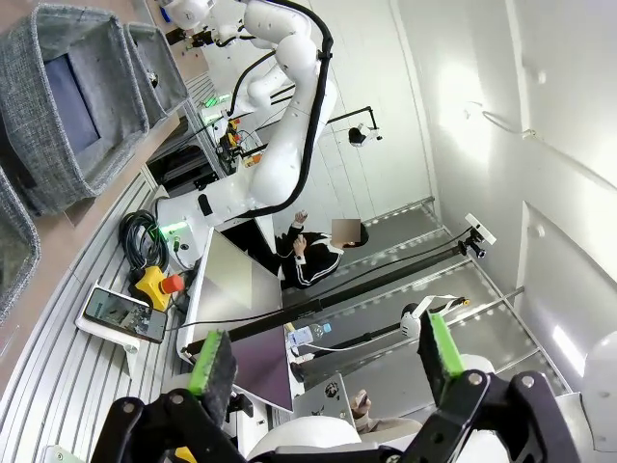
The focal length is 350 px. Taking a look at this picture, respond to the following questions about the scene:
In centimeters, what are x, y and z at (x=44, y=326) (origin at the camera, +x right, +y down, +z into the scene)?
(-39.2, 13.3, 39.8)

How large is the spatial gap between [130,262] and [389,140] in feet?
10.757

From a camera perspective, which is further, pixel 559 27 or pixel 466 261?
pixel 466 261

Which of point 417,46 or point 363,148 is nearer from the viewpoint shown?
point 417,46

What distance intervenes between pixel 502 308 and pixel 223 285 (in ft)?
8.376

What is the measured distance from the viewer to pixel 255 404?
81.2 centimetres

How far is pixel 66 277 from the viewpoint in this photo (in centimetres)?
48.5

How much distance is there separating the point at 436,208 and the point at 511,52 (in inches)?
97.55

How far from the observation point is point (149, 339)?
1.712 feet

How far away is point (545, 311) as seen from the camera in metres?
2.296

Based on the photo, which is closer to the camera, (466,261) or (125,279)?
(125,279)

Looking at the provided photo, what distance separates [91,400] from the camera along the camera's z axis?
0.428m

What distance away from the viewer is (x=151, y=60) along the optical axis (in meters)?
0.732

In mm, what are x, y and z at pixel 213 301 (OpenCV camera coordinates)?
(-262, 178, 920)

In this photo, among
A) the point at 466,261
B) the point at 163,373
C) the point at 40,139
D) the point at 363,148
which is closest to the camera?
the point at 40,139

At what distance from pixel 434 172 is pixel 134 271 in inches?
141.73

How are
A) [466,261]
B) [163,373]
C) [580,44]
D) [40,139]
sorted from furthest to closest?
[466,261] → [580,44] → [163,373] → [40,139]

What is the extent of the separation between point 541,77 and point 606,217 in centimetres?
85.4

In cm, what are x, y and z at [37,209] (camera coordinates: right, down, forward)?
(-29.3, -2.9, 29.3)

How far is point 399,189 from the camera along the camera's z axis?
3.890 m

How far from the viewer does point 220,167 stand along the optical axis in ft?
6.119

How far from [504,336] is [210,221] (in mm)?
2572

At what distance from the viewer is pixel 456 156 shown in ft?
9.887
